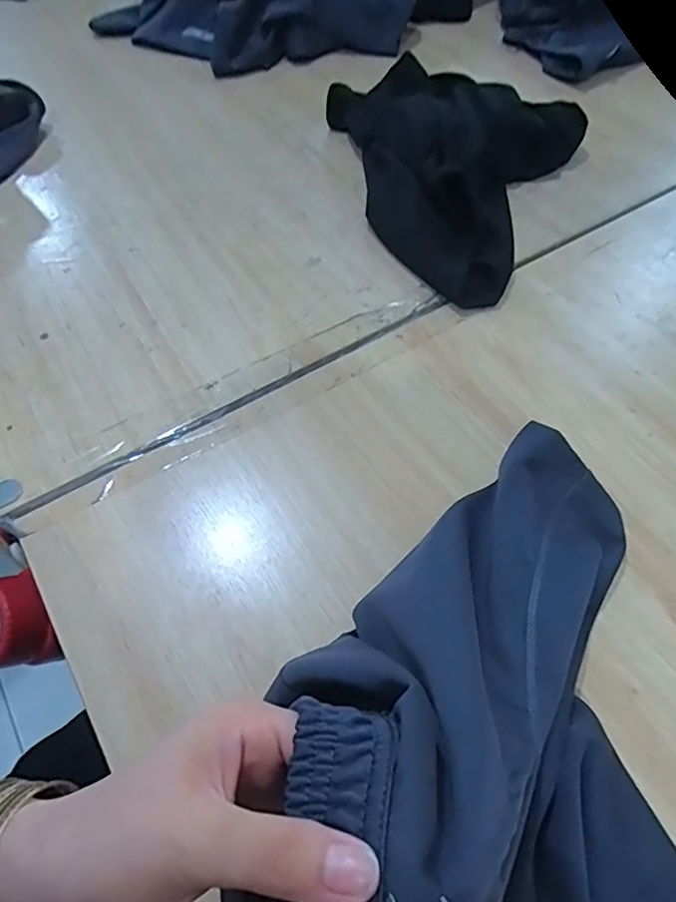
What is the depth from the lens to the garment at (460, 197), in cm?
61.3
